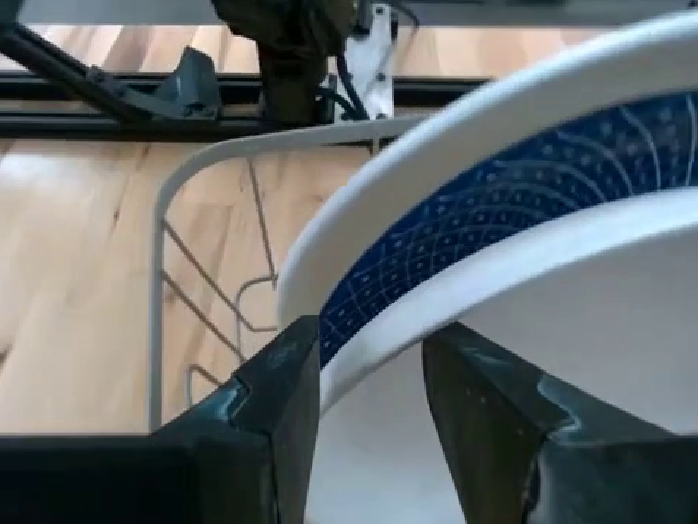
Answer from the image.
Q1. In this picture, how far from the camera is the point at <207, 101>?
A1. 41.1 centimeters.

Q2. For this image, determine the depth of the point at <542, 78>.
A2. 11.1 centimeters.

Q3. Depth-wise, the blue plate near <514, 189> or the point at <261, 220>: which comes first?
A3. The blue plate near <514, 189>.

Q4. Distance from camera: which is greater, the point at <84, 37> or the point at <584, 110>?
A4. The point at <84, 37>.

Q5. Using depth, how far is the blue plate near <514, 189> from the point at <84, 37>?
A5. 56.6 centimeters.

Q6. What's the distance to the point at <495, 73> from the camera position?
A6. 47.1 centimeters.

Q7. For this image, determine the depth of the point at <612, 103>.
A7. 11.5 centimeters.

